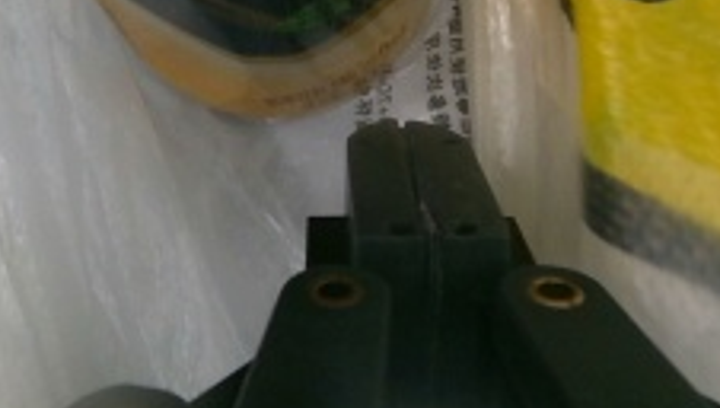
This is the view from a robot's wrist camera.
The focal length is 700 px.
Say the depth of the yellow banana-like toy at (699, 55). (in centimeters) Roughly is fine. Say it as you would aloud.
Answer: ten centimetres
Say the depth of the point at (590, 215). (in centimeters) Roughly is fine. Say it as you would aloud.
Answer: nine centimetres
Say the depth of the point at (447, 192). (in centimeters) Roughly is fine. Say it as you would aloud.
Answer: nine centimetres
Say the depth of the point at (307, 125). (in centimeters) Roughly is fine. Say it as you would aloud.
Answer: twelve centimetres
